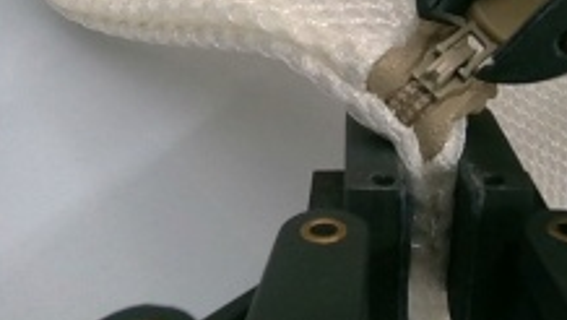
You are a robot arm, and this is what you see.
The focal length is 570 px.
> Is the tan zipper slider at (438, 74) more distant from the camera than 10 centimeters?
no
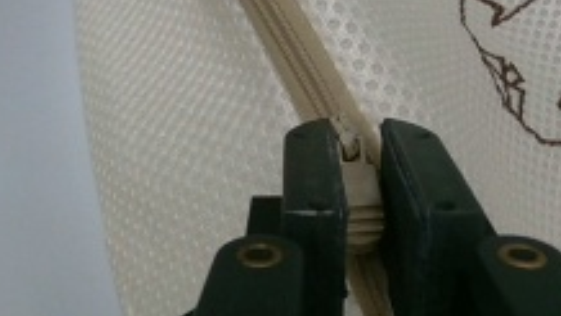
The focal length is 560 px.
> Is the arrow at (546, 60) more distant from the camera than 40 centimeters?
no
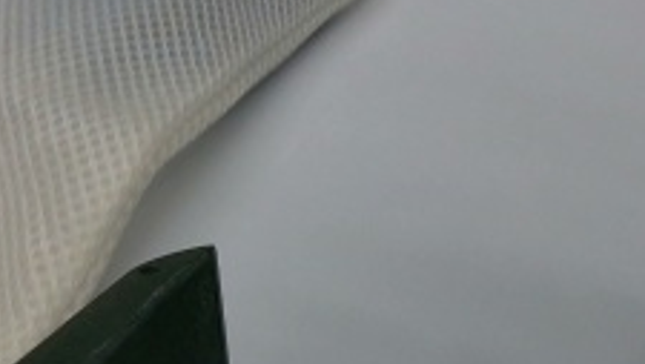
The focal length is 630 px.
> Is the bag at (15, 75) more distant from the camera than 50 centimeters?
no
